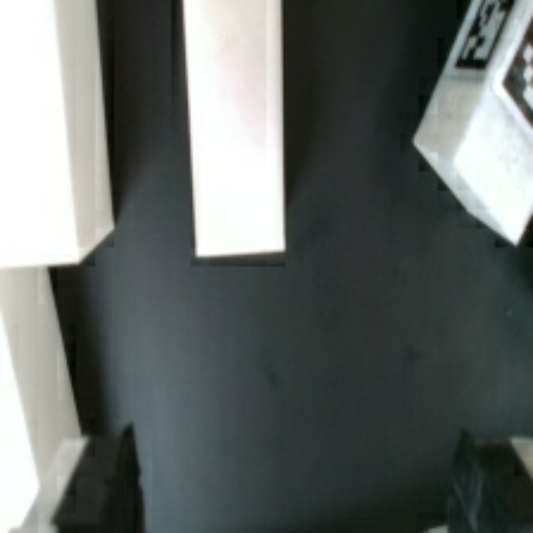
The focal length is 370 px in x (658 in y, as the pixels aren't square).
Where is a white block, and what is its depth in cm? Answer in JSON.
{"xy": [234, 46], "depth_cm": 11.8}
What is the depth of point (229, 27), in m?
0.117
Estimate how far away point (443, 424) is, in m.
0.170
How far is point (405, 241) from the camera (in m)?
0.158
